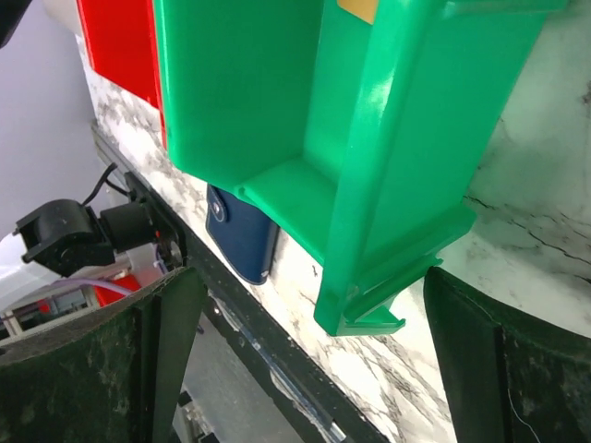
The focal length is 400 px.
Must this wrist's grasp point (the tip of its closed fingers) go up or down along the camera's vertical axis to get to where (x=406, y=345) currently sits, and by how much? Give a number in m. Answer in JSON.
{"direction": "down", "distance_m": 0.052}

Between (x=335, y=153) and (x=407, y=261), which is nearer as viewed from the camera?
(x=407, y=261)

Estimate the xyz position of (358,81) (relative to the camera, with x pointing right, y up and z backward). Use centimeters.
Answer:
(3.1, 6.7, -19.0)

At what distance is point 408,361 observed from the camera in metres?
0.23

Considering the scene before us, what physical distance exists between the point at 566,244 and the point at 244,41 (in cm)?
15.4

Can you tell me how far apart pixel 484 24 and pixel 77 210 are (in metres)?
0.53

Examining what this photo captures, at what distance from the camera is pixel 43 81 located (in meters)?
0.68

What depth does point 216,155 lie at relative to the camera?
200mm

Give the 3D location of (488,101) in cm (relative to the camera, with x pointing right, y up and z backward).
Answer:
(6.0, 3.7, -12.0)

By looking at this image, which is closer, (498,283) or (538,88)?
(538,88)

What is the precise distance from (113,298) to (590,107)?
900mm

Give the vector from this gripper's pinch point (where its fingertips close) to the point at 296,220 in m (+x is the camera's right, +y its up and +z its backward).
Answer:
(-0.005, 0.020, -0.047)

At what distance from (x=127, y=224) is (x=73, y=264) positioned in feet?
0.26

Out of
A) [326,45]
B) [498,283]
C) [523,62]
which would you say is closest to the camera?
[523,62]

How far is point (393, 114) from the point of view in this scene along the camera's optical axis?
85mm

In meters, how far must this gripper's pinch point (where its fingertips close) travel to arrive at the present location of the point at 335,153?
0.09

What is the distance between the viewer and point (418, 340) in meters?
0.21

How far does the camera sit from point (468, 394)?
99 mm

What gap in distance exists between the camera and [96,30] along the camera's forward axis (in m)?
0.25

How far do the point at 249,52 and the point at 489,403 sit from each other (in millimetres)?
166

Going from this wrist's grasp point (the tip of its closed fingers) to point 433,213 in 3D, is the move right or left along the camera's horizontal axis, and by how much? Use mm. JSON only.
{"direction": "right", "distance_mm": 42}

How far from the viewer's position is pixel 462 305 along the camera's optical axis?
103mm

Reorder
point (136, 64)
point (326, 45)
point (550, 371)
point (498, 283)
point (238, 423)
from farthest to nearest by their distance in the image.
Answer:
point (238, 423), point (136, 64), point (326, 45), point (498, 283), point (550, 371)

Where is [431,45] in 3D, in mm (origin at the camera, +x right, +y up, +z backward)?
(29, 38, -84)

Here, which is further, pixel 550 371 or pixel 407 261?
pixel 407 261

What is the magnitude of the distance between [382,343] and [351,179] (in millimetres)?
173

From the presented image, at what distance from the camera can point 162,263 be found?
2.038 feet
